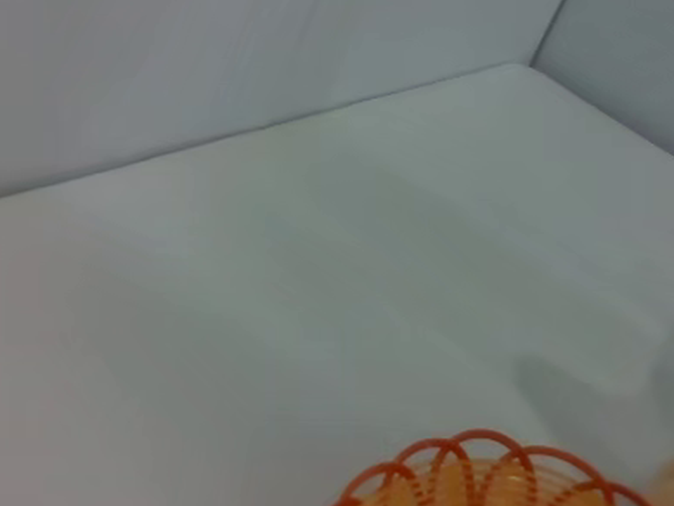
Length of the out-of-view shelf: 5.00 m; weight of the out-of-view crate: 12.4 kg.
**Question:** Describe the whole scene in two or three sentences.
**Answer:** A plain, pale grey-white surface fills most of the view, with pale upright walls meeting it along the top and right. At the bottom edge is part of an orange-red object with a rim of overlapping loops and a lighter, yellowish-orange inside. Soft shadows fall across the pale surface.

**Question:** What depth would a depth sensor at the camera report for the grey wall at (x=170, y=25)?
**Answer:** ~52.5 cm.

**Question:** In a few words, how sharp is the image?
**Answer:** Soft and slightly blurry

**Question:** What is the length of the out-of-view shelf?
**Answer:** The out-of-view shelf is 5.00 m long.

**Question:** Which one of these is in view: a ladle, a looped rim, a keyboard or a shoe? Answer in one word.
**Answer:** Rim

